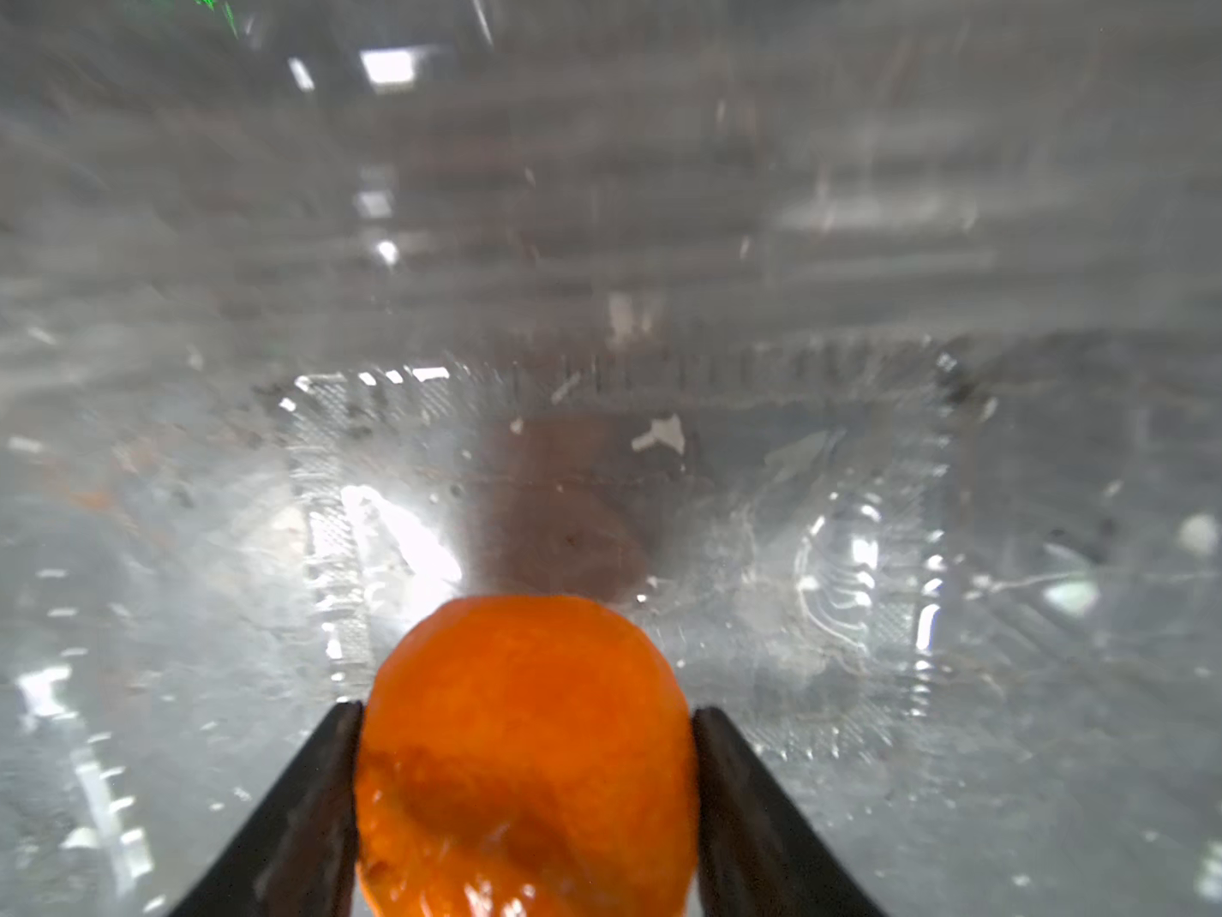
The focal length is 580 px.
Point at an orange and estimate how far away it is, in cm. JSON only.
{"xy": [525, 751], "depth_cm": 7.5}
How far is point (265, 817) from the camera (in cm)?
6.7
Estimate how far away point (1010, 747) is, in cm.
13.4
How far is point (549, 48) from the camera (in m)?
0.103
